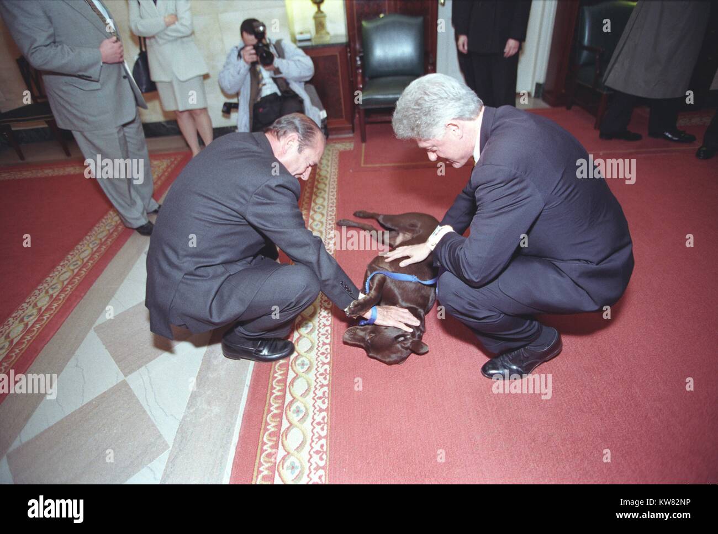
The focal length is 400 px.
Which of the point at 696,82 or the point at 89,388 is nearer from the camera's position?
the point at 89,388

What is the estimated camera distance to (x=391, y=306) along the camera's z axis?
1.85 metres

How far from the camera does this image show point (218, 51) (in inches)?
166

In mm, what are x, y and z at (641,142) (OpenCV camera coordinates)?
(2696, -1189, 3787)

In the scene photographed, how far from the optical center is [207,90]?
4457 millimetres

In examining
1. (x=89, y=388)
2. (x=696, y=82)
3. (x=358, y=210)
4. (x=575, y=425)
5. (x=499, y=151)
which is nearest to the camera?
(x=499, y=151)

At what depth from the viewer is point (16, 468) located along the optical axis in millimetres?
1632

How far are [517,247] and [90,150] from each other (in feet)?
9.18

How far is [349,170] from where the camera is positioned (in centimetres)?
377

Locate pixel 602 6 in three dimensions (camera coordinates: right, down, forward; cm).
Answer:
(247, -265, 404)

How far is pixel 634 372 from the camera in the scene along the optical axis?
1795 millimetres

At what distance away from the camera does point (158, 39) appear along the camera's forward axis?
11.5 feet

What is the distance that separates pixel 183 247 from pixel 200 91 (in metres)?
2.90

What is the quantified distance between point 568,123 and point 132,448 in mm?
4819

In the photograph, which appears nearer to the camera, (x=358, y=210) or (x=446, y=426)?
(x=446, y=426)

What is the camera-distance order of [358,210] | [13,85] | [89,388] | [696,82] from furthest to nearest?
[13,85] > [696,82] > [358,210] > [89,388]

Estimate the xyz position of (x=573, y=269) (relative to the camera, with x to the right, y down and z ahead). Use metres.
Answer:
(0.81, 0.01, 1.49)

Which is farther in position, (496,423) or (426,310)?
(426,310)

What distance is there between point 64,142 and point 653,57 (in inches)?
236

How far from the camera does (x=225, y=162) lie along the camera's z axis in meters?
1.50

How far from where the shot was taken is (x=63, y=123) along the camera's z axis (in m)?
2.62

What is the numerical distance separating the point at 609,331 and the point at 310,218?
2086 millimetres

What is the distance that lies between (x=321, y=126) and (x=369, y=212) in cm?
124
